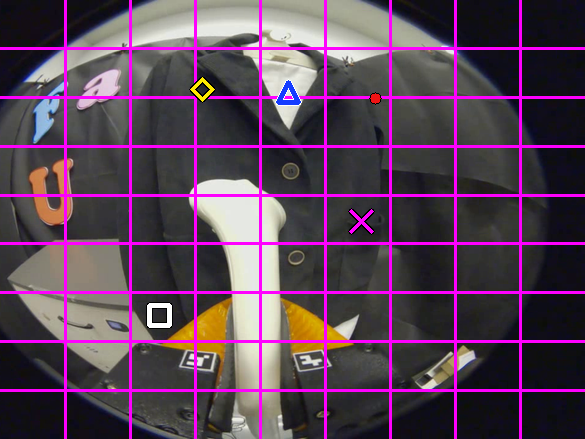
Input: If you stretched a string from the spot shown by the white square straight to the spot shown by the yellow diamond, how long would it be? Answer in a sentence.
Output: The distance of the spot shown by the white square from the spot shown by the yellow diamond is about 34.4 cm.
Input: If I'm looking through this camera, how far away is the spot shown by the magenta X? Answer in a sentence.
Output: The spot shown by the magenta X sits 30.1 cm from the camera.
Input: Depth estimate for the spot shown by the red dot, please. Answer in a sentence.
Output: The photo places the spot shown by the red dot at a depth of 70.6 cm.
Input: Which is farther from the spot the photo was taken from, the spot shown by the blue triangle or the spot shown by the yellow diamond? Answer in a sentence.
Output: Of the spot shown by the blue triangle and the spot shown by the yellow diamond, the more remote from the camera is the spot shown by the blue triangle.
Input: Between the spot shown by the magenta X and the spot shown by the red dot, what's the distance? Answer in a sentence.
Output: As the crow flies, the spot shown by the magenta X to the spot shown by the red dot is 84.5 cm.
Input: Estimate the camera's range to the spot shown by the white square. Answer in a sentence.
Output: The range from the camera to the spot shown by the white square is 18.8 cm.
